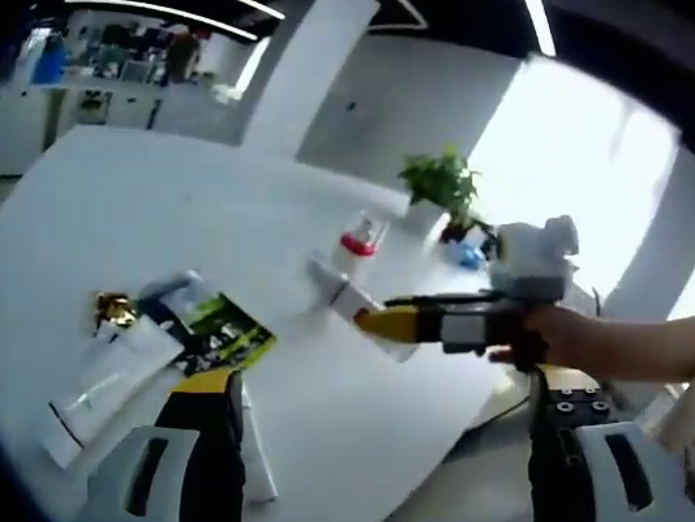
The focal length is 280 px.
Operator: How far off is the point at 282,150 from whoever took this picture? Roughly is fine.
Robot: about 110 in
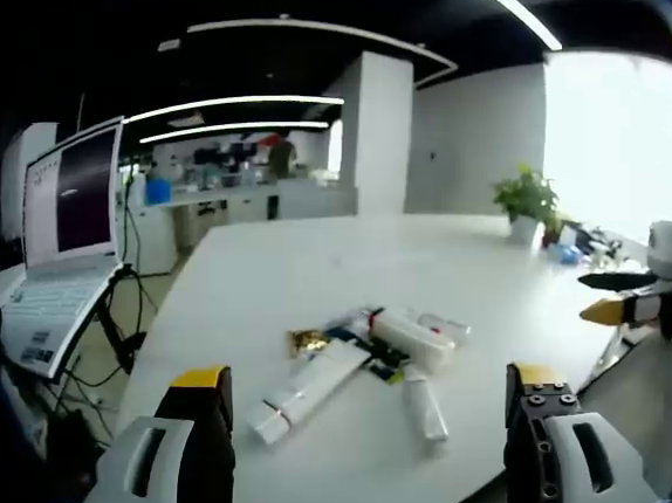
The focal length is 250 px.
Operator: How far off is the point at 329,144 from whoever took this picture? Roughly is fine.
Robot: about 201 in
